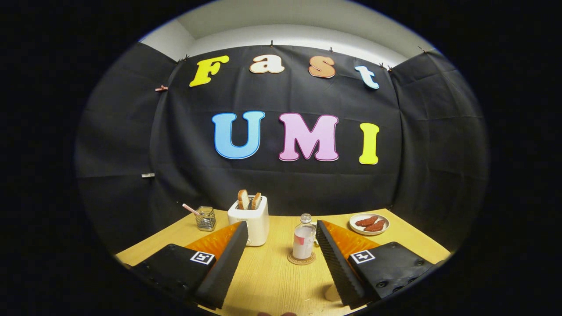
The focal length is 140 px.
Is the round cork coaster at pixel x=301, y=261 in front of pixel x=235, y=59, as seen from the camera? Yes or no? Yes
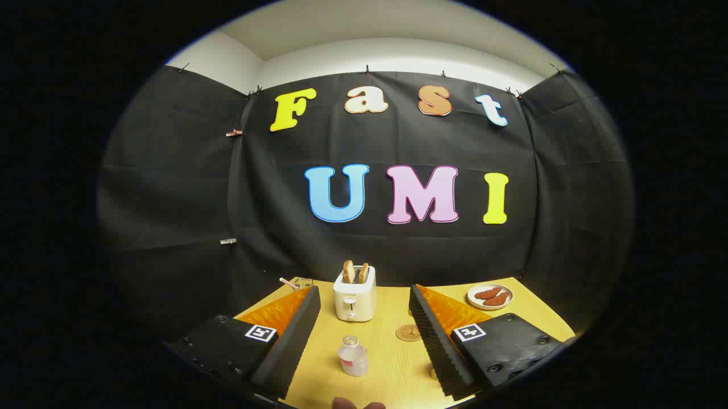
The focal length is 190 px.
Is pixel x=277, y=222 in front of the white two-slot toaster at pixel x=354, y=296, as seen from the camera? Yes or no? No
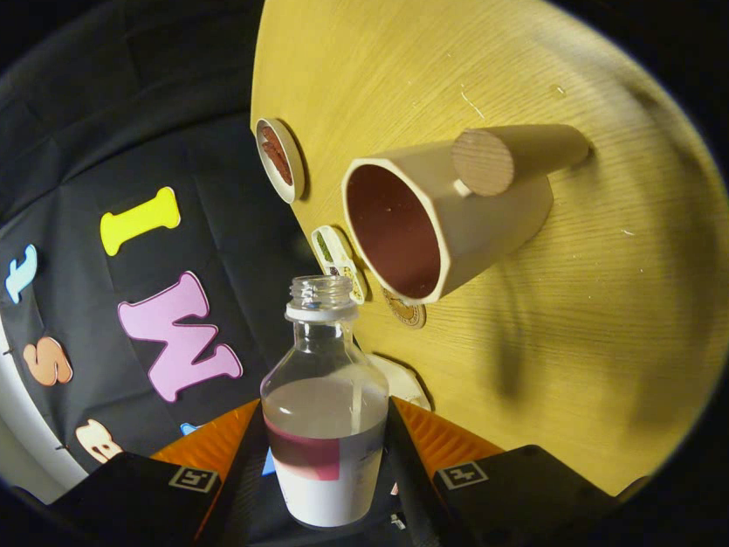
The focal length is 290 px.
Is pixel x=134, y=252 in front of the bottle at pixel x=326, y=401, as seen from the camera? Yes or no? No
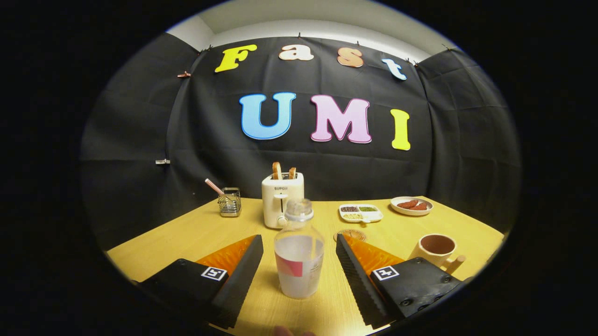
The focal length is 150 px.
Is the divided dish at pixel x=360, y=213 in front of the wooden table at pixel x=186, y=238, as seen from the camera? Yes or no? No
